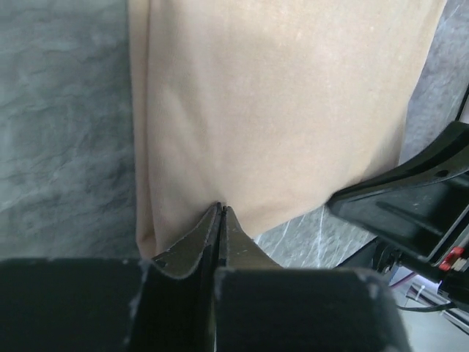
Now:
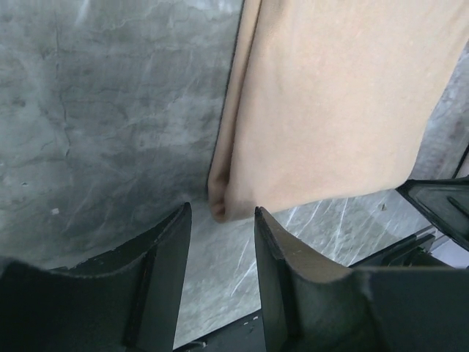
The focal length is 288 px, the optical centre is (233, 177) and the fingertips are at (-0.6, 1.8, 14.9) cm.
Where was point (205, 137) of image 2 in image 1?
[120, 194]
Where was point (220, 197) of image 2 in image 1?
[153, 253]
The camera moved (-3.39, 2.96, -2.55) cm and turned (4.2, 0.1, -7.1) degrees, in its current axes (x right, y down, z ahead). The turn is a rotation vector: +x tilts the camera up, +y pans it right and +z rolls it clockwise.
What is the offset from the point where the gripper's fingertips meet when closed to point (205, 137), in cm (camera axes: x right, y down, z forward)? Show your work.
In image 1: (120, 194)
Lens distortion: small
Corrected for the turn = (120, 194) rotated by (-4.2, -0.1, 7.1) degrees = (116, 201)
Parallax in x = 116 − 205 = -89 px
Pixels from centre = 116 − 233 = -117 px
Depth = (focal length × move right − pixels from centre × move ahead) / parallax = (288 × (-3.39) − (-117) × (-2.55)) / (-89) = (-976.32 − 298.35) / (-89) = -1274.67 / (-89) = 14.3 cm
Right of the camera = (x − centre x) × depth / focal length = (205 − 233) × 14.3 / 288 = -1.4 cm
Down from the camera = (y − centre y) × depth / focal length = (137 − 177) × 14.3 / 288 = -2.0 cm
From the fingertips = (right, down, depth) − fingertips = (-1.4, -2.0, 14.3) − (-0.6, 1.8, 14.9) = (-0.8, -3.8, -0.6) cm
Between the fingers? no
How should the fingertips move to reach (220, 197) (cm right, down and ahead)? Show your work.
In image 1: (153, 253)
Lens distortion: small
Corrected for the turn = (153, 253) rotated by (-4.2, -0.1, 7.1) degrees = (140, 265)
Parallax in x = 140 − 220 = -80 px
Pixels from centre = 140 − 233 = -93 px
Depth = (focal length × move right − pixels from centre × move ahead) / parallax = (288 × (-3.39) − (-93) × (-2.55)) / (-80) = (-976.32 − 237.15) / (-80) = -1213.47 / (-80) = 15.2 cm
Right of the camera = (x − centre x) × depth / focal length = (220 − 233) × 15.2 / 288 = -0.7 cm
Down from the camera = (y − centre y) × depth / focal length = (197 − 177) × 15.2 / 288 = 1.1 cm
From the fingertips = (right, down, depth) − fingertips = (-0.7, 1.1, 15.2) − (-0.6, 1.8, 14.9) = (-0.1, -0.7, 0.3) cm
Between the fingers? maybe
